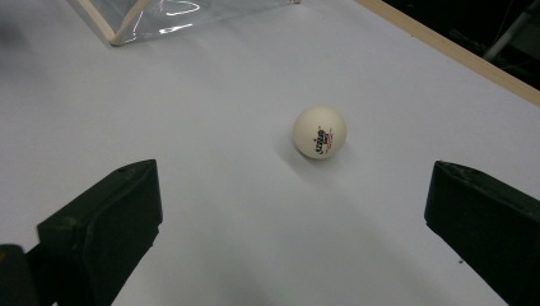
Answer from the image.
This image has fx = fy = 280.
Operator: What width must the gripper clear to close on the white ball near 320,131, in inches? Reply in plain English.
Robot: The white ball near 320,131 has a width of 1.5in.
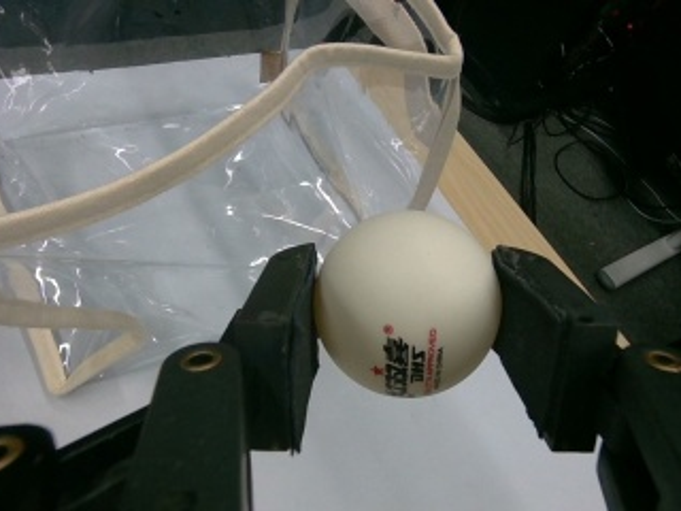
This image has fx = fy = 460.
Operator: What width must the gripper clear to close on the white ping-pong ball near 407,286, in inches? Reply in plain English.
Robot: The white ping-pong ball near 407,286 has a width of 1.4in.
